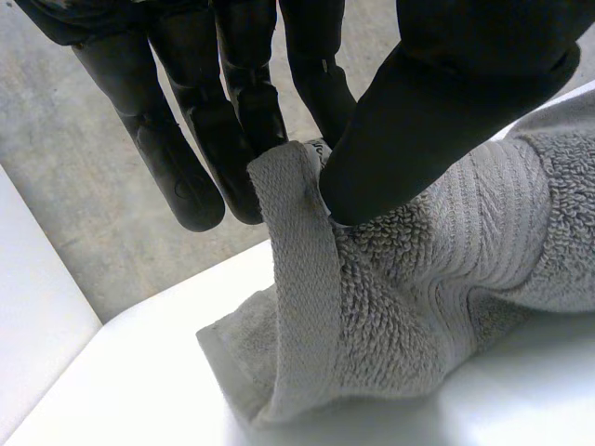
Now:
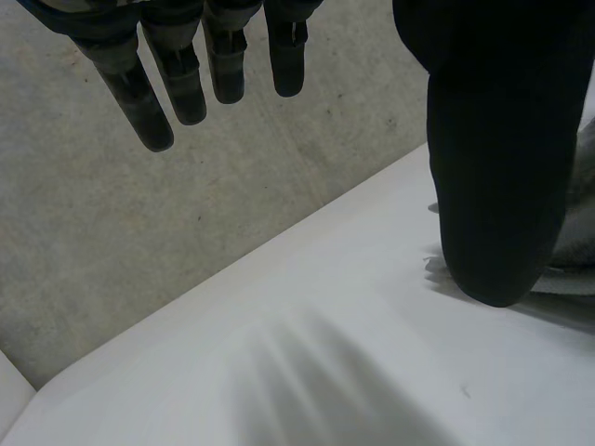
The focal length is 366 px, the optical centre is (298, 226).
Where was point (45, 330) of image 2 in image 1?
[113, 267]
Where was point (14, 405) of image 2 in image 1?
[83, 333]
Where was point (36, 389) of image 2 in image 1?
[102, 323]
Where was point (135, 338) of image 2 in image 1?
[198, 286]
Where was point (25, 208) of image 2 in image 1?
[105, 144]
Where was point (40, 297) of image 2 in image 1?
[112, 235]
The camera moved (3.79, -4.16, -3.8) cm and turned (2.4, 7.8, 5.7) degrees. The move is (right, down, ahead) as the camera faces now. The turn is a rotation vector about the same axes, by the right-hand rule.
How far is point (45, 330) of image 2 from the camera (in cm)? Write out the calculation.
Same point in image 1: (113, 267)
Lens distortion: small
Corrected for the turn = (113, 267) rotated by (-2.4, -7.8, -5.7) degrees = (50, 309)
Parallax in y = 309 - 330 = -21 px
Pixels from centre = 309 - 226 = 83 px
Depth = (focal length * move down - pixels from centre * move ahead) / parallax = (366 * (-4.16) - 83 * (-3.8)) / (-21) = (-1522.56 - (-315.4)) / (-21) = -1207.16 / (-21) = 57.5 cm
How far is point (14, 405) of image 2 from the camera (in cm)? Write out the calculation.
Same point in image 1: (83, 333)
Lens distortion: small
Corrected for the turn = (83, 333) rotated by (-2.4, -7.8, -5.7) degrees = (20, 387)
Parallax in y = 387 - 405 = -18 px
Pixels from centre = 387 - 226 = 161 px
Depth = (focal length * move down - pixels from centre * move ahead) / parallax = (366 * (-4.16) - 161 * (-3.8)) / (-18) = (-1522.56 - (-611.8)) / (-18) = -910.76 / (-18) = 50.6 cm
